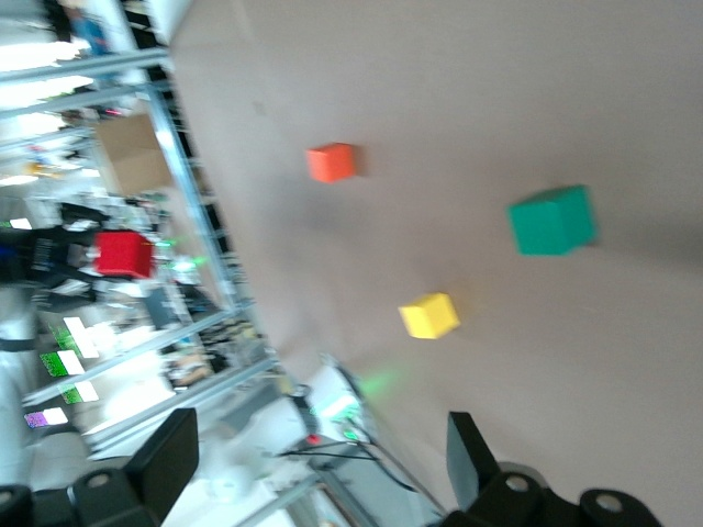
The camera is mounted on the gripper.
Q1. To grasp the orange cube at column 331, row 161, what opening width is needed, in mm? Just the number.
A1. 71

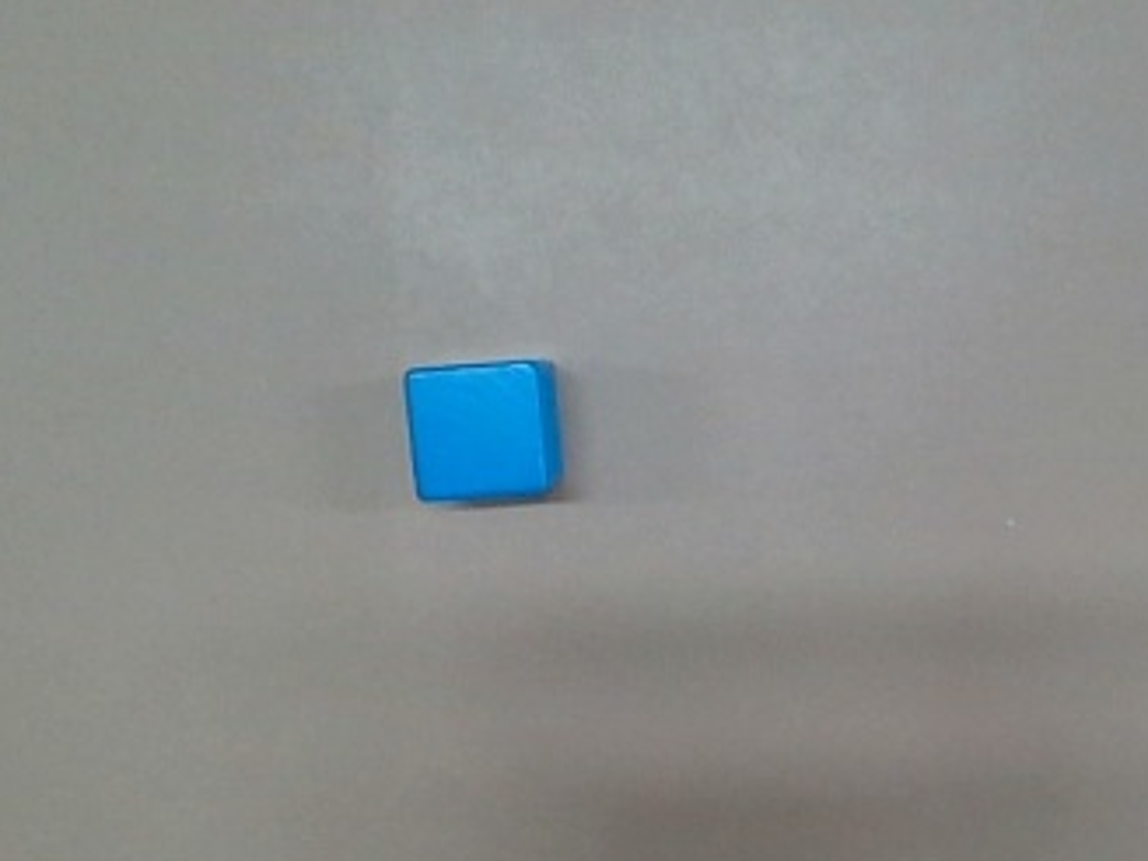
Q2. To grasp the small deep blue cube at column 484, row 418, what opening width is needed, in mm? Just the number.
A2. 55

